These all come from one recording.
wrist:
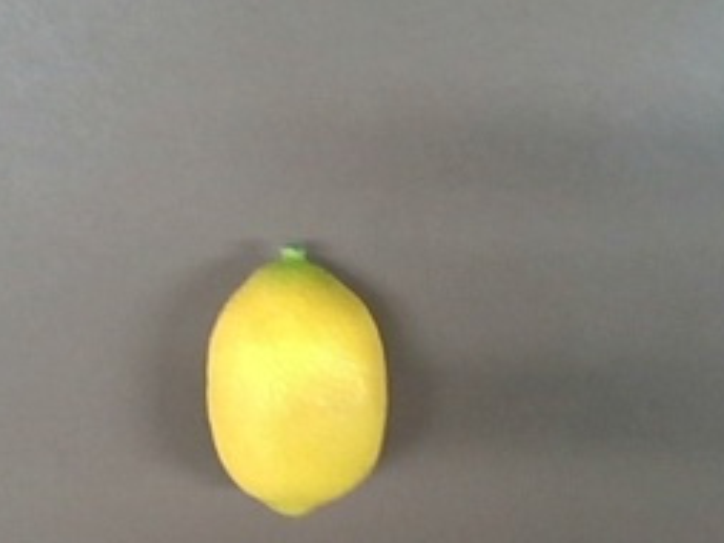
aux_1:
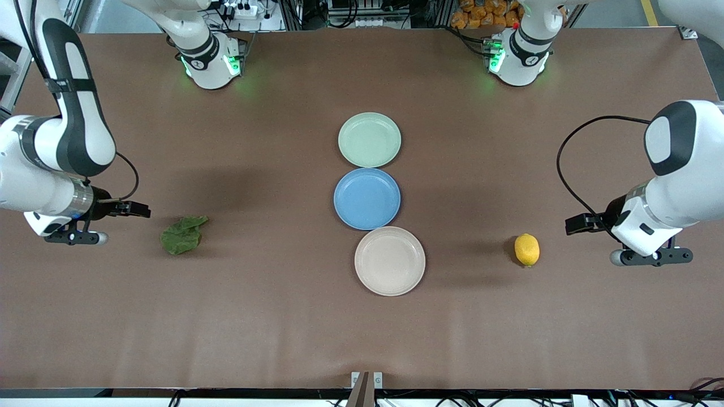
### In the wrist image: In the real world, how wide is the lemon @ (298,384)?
Around 74 mm across.

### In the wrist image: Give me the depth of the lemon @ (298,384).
Around 363 mm.

